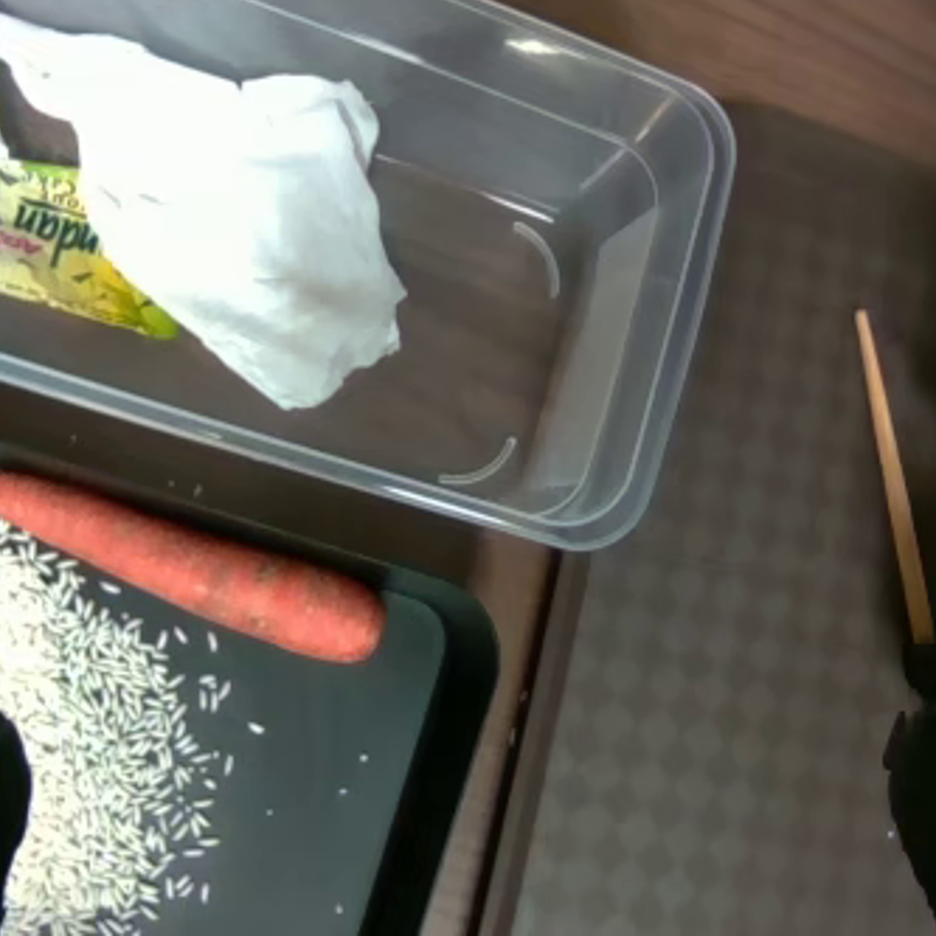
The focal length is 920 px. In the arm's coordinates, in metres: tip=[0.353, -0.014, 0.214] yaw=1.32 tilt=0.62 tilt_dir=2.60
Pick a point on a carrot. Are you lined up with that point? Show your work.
Carrot: pixel (271, 597)
Where the gripper would land if lowered straight down: (333, 619)
Offset right in the picture ~ -0.019 m
Offset up in the picture ~ 0.007 m
Picture right, in the arm's axes = (cos(yaw), sin(yaw)) = (cos(1.32), sin(1.32)) = (0.248, 0.969)
Picture up, in the arm's axes = (-sin(yaw), cos(yaw)) = (-0.969, 0.248)
Move = offset right * picture right + offset up * picture up = -0.019 * (0.248, 0.969) + 0.007 * (-0.969, 0.248) = (-0.011, -0.017) m
Target = tip + move = (0.353, -0.014) + (-0.011, -0.017) = (0.342, -0.031) m
Distance to move = sqrt((-0.011)**2 + (-0.017)**2) = 0.02025 m
Lined up (within 0.02 m)? 0.02025 >= 0.02, so no
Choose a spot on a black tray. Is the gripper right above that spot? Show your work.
Black tray: pixel (358, 757)
Where the gripper would land if lowered straight down: (333, 619)
Offset right in the picture ~ 0.011 m
Offset up in the picture ~ -0.048 m
Picture right, in the arm's axes = (cos(yaw), sin(yaw)) = (cos(1.32), sin(1.32)) = (0.248, 0.969)
Picture up, in the arm's axes = (-sin(yaw), cos(yaw)) = (-0.969, 0.248)
Move = offset right * picture right + offset up * picture up = 0.011 * (0.248, 0.969) + (-0.048) * (-0.969, 0.248) = (0.049, -0.001) m
Target = tip + move = (0.353, -0.014) + (0.049, -0.001) = (0.402, -0.015) m
Distance to move = sqrt(0.049**2 + (-0.001)**2) = 0.049 m
Lined up (within 0.02 m)? 0.049 >= 0.02, so no
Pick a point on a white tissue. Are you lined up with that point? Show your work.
White tissue: pixel (234, 215)
Where the gripper would land if lowered straight down: (333, 619)
Offset right in the picture ~ -0.035 m
Offset up in the picture ~ 0.127 m
Picture right, in the arm's axes = (cos(yaw), sin(yaw)) = (cos(1.32), sin(1.32)) = (0.248, 0.969)
Picture up, in the arm's axes = (-sin(yaw), cos(yaw)) = (-0.969, 0.248)
Move = offset right * picture right + offset up * picture up = -0.035 * (0.248, 0.969) + 0.127 * (-0.969, 0.248) = (-0.132, -0.002) m
Target = tip + move = (0.353, -0.014) + (-0.132, -0.002) = (0.221, -0.016) m
Distance to move = sqrt((-0.132)**2 + (-0.002)**2) = 0.132 m
Lined up (within 0.02 m)? 0.132 >= 0.02, so no
